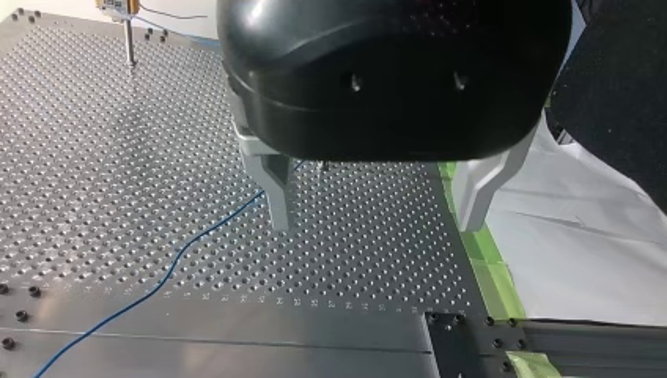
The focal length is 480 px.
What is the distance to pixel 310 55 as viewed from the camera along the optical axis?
0.082 meters

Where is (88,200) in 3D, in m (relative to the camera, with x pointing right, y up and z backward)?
(-0.309, 0.004, -0.594)

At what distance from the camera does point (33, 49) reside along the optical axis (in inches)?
32.90

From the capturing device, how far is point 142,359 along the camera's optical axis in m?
0.454

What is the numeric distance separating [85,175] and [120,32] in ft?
1.479

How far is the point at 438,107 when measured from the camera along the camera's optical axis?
0.293 feet

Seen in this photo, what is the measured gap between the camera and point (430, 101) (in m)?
0.088

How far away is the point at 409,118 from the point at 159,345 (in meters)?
0.450

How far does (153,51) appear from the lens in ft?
3.009

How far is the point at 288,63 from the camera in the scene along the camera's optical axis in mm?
83

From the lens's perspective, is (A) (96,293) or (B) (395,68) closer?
(B) (395,68)

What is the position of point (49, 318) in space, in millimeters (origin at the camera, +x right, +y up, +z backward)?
(-282, -112, -467)

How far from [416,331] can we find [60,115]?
0.594 metres

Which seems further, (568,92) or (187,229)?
(568,92)

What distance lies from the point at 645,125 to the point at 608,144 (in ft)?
0.264

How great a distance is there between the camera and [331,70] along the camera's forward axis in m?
0.083
